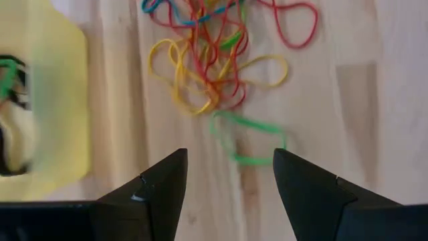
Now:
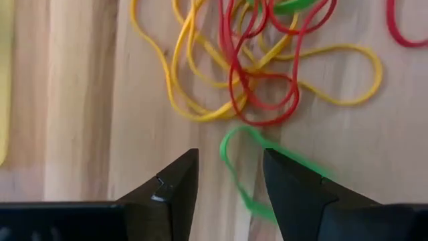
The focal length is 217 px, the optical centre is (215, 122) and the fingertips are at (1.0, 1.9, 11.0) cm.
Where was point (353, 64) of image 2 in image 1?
[270, 65]
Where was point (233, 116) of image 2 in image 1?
[213, 108]
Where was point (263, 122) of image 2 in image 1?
[231, 106]
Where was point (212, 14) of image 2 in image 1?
[191, 58]
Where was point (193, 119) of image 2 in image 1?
[192, 115]
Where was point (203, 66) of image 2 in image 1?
[192, 85]
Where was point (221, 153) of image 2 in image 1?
[212, 130]
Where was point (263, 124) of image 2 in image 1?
[231, 107]
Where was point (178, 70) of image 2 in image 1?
[179, 91]
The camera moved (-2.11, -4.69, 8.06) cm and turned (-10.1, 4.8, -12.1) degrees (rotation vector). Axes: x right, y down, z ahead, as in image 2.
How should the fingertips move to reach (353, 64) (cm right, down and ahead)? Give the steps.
Same point in image 1: (270, 65)
Lens distortion: small
Corrected for the turn = (270, 65) rotated by (10.1, -4.8, 12.1) degrees = (269, 35)
Disparity in x = 269 - 353 = -84 px
Pixels from centre = 269 - 215 = 54 px
Depth = (focal length * move right - pixels from centre * move ahead) / disparity = (217 * (-2.11) - 54 * 8.06) / (-84) = (-457.87 - 435.24) / (-84) = -893.11 / (-84) = 10.6 cm
Right of the camera = (x - centre x) * depth / focal length = (353 - 215) * 10.6 / 217 = 6.7 cm
Down from the camera = (y - centre y) * depth / focal length = (64 - 122) * 10.6 / 217 = -2.8 cm
Offset = (right, down, depth) - fingertips = (6.7, -2.8, 10.6) - (1.0, 1.9, 11.0) = (5.7, -4.7, -0.4) cm
Is that point where the fingertips would close? no
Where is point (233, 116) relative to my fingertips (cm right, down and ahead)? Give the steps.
Same point in image 1: (213, 108)
Lens distortion: small
Corrected for the turn = (213, 108) rotated by (10.1, -4.8, 12.1) degrees = (202, 67)
Disparity in y = 67 - 116 = -49 px
Pixels from centre = 67 - 122 = -55 px
Depth = (focal length * move down - pixels from centre * move ahead) / disparity = (217 * (-4.69) - (-55) * 8.06) / (-49) = (-1017.73 - (-443.3)) / (-49) = -574.43 / (-49) = 11.7 cm
Right of the camera = (x - centre x) * depth / focal length = (233 - 215) * 11.7 / 217 = 1.0 cm
Down from the camera = (y - centre y) * depth / focal length = (116 - 122) * 11.7 / 217 = -0.3 cm
Offset = (right, down, depth) - fingertips = (1.0, -0.3, 11.7) - (1.0, 1.9, 11.0) = (0.0, -2.2, 0.7) cm
Is that point where the fingertips would close? no
